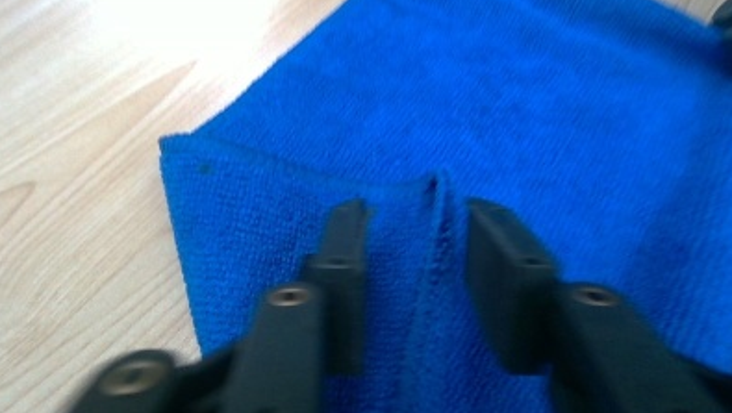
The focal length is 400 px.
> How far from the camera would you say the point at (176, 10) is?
17.6 cm
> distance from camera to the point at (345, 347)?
7.4 cm
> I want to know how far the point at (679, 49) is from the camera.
15.8 cm
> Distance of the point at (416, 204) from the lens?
11.3 cm
